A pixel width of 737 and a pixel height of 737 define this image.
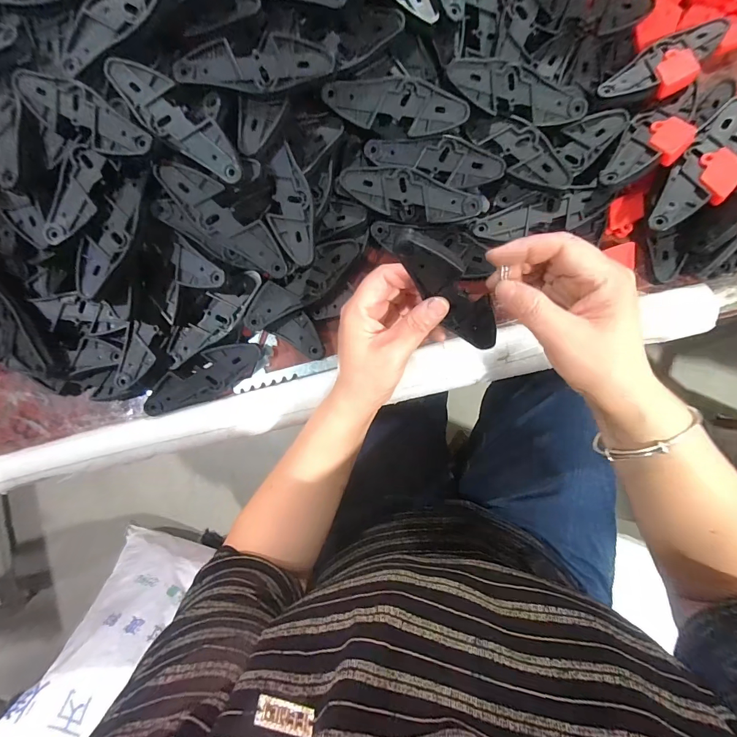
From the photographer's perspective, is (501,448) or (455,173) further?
(501,448)

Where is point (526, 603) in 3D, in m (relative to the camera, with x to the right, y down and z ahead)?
(0.098, 0.146, 0.227)

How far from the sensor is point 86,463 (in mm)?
363

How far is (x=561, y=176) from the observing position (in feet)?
1.045

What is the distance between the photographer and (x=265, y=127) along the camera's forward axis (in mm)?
302

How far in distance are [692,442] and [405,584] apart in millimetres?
206

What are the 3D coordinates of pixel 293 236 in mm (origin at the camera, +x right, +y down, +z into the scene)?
(-66, -115, 318)

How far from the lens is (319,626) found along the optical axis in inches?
8.01

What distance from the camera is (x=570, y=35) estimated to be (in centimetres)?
32.9

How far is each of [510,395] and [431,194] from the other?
0.303 meters

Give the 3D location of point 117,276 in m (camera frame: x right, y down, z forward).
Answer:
(-0.210, -0.077, 0.305)

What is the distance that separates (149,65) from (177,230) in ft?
0.403

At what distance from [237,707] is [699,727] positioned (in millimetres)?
211

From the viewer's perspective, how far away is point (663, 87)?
314mm

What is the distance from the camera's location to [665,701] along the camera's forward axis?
0.175 meters

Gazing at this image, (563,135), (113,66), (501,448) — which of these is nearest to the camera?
(113,66)

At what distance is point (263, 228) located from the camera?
1.019ft

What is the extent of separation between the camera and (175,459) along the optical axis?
1066 mm

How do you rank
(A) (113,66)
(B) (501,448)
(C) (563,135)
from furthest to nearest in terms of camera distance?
(B) (501,448) > (C) (563,135) > (A) (113,66)

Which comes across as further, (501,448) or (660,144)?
(501,448)

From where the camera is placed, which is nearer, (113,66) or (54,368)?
(113,66)

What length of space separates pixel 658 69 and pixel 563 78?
7.6 cm

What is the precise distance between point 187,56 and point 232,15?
1.87 inches
